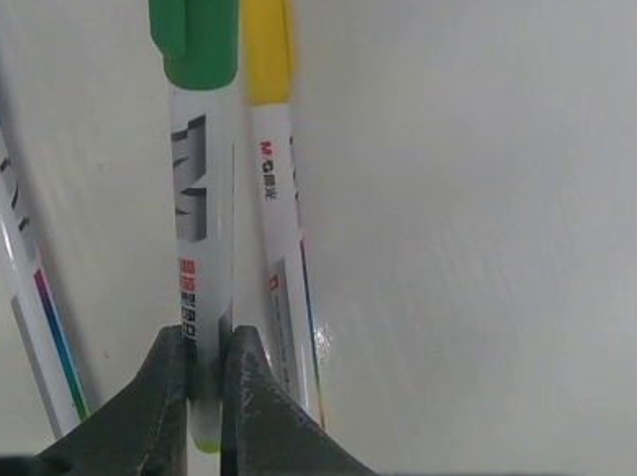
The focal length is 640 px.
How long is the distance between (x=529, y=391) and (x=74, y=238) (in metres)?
0.15

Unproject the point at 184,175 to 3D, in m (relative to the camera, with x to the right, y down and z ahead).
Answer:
(-0.021, -0.010, 0.099)

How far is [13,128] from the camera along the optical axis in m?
0.15

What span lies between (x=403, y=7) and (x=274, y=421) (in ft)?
0.42

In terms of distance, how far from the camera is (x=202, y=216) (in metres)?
0.10

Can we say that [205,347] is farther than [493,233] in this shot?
No

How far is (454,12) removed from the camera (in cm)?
18.4

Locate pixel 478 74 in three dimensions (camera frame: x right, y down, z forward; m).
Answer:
(0.046, -0.047, 0.189)

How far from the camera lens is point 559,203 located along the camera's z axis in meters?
0.20

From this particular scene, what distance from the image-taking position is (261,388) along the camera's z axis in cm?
10.3

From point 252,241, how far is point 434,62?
7.2 cm

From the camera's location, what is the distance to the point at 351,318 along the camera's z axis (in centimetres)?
18.7

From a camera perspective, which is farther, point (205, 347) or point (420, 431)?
point (420, 431)

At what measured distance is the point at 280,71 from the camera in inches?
6.35

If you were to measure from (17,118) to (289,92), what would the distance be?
6.8 centimetres

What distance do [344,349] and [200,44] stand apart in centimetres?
12.2

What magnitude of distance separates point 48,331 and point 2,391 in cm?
2.4

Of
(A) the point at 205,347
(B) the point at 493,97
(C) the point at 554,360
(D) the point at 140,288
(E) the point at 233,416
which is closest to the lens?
(E) the point at 233,416

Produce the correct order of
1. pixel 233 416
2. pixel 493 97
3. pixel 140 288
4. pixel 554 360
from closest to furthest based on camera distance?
pixel 233 416 → pixel 140 288 → pixel 493 97 → pixel 554 360

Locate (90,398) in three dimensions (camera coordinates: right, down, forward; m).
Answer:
(-0.061, 0.043, 0.165)

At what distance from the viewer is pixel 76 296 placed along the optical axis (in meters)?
0.16

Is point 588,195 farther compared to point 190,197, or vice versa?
point 588,195

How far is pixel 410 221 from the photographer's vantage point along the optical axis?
18.9cm
